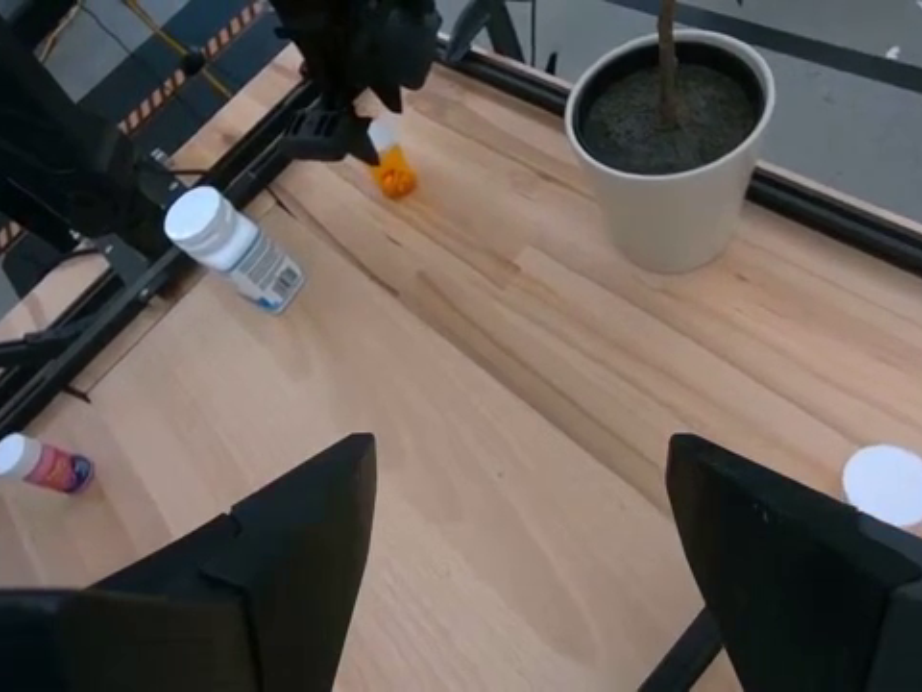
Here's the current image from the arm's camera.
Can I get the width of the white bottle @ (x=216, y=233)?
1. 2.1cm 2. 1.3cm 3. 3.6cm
3
